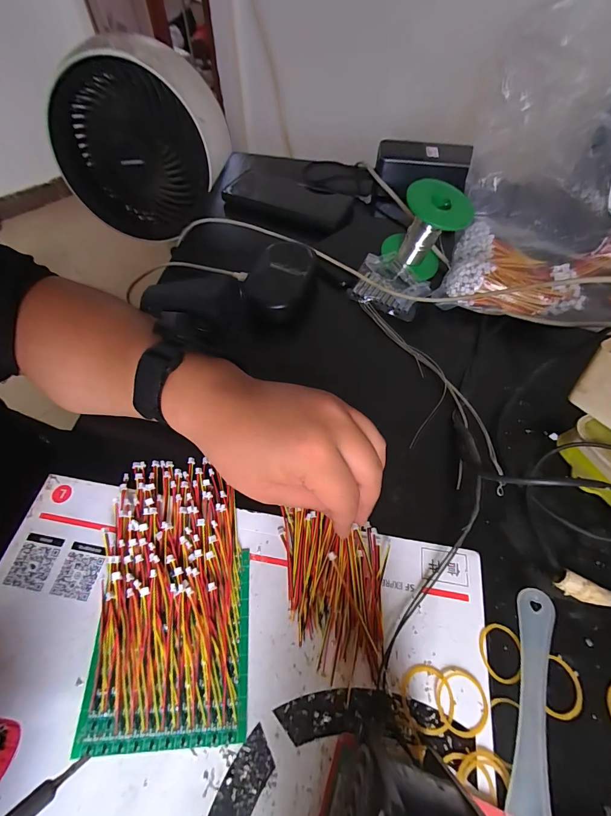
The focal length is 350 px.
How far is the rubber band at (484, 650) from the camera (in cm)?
21.7
